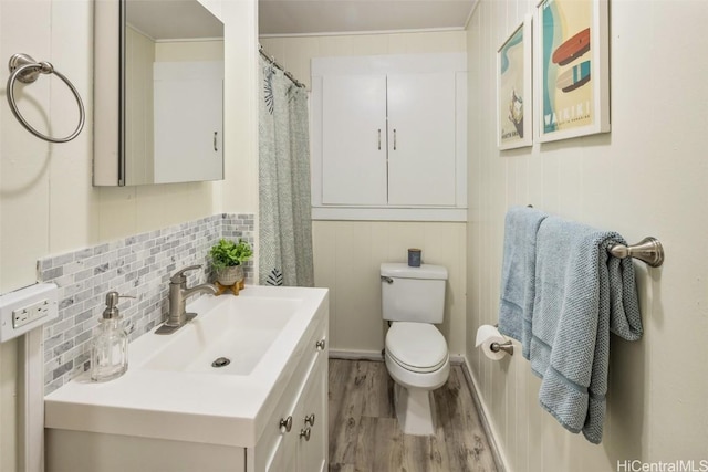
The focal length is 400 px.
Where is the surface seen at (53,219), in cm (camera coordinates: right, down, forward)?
(-67, -4, 90)

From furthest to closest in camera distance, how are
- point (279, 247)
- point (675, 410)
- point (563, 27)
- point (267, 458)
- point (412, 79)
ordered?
point (412, 79)
point (279, 247)
point (563, 27)
point (267, 458)
point (675, 410)

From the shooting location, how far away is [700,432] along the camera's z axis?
674 mm

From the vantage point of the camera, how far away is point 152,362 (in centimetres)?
110

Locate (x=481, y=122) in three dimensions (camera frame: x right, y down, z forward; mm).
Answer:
(720, -642, 2273)

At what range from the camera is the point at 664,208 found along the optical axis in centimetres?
76

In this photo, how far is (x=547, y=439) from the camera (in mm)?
1321

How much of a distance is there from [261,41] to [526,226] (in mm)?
2449

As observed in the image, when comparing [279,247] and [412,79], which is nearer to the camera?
[279,247]

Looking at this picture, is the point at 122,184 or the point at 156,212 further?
the point at 156,212

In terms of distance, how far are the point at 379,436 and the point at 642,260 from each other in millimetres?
1659

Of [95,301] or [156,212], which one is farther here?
[156,212]

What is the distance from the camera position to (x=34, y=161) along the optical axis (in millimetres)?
841

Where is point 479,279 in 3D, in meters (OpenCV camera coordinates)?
(0.74, 0.25, 2.37)

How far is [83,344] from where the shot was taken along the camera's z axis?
982 mm

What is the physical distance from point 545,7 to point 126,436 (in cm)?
163

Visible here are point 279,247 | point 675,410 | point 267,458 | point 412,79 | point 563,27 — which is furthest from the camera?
point 412,79

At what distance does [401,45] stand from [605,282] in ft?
7.92

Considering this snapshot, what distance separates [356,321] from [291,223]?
1.04m

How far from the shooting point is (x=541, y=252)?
3.68 feet

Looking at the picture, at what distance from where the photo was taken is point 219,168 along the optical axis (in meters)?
1.61

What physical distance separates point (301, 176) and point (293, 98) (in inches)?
18.4

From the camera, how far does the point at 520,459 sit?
1.59m
